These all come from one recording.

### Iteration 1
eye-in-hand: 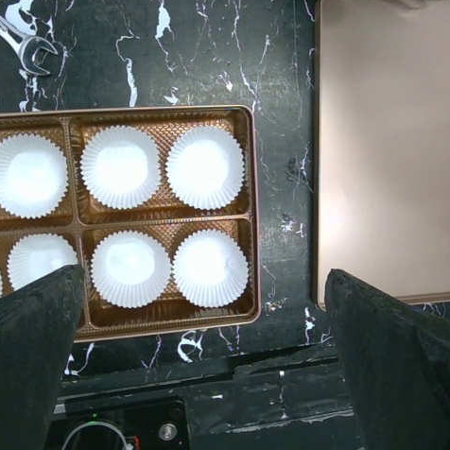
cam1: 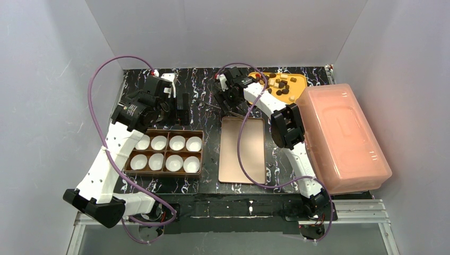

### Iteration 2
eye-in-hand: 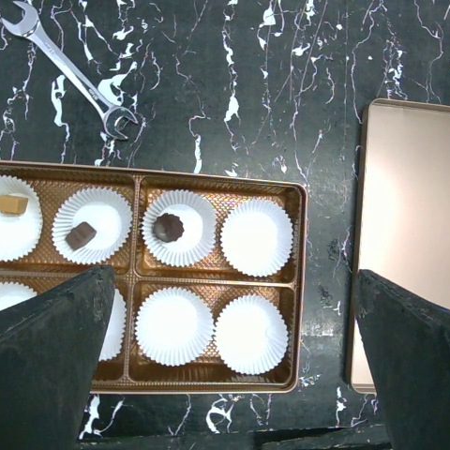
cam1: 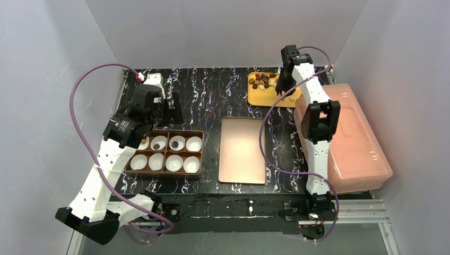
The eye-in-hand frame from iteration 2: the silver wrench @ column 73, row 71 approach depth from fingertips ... 30.2 cm
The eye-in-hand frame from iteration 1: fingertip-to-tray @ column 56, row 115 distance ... 24.5 cm
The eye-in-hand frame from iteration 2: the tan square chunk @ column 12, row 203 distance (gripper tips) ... 31.4 cm
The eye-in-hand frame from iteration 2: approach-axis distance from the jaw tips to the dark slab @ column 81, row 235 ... 16.3 cm
